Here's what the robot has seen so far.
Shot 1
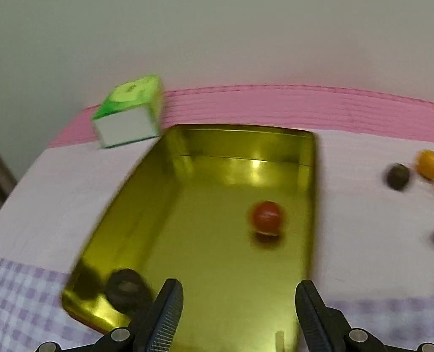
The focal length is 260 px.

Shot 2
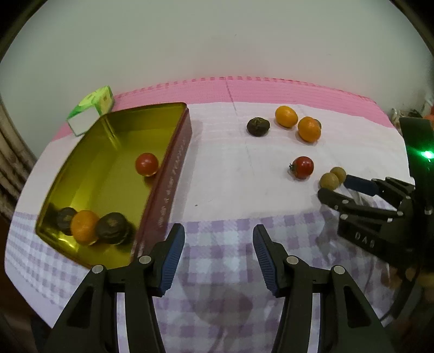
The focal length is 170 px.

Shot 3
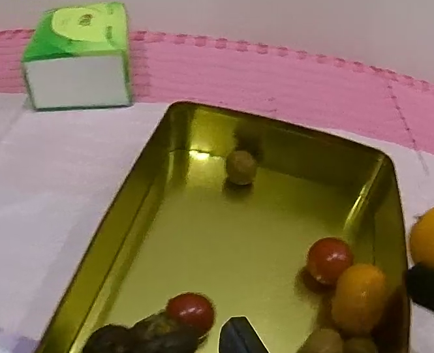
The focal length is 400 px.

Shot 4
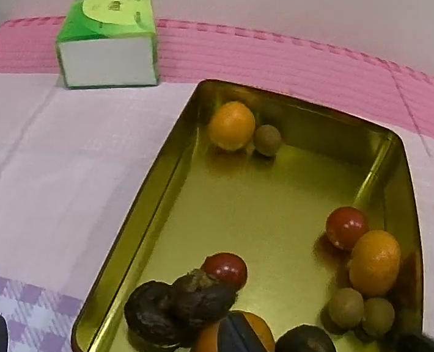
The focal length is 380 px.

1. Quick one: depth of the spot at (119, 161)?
29.4 centimetres
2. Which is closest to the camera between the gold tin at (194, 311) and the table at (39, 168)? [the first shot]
The gold tin
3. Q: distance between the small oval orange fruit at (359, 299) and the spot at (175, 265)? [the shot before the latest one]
11.7 centimetres
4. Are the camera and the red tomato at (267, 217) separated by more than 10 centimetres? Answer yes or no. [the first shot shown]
Yes
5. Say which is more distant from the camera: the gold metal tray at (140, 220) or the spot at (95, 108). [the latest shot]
The spot at (95, 108)
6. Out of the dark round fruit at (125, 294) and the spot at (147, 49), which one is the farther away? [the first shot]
The spot at (147, 49)
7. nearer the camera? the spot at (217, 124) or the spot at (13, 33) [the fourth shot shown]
The spot at (217, 124)
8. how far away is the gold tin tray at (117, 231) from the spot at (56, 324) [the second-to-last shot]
7.7 centimetres
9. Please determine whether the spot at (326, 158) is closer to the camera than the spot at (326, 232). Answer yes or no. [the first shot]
No
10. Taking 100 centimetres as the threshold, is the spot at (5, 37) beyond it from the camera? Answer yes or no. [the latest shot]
No
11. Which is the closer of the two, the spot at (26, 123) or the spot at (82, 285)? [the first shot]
The spot at (82, 285)
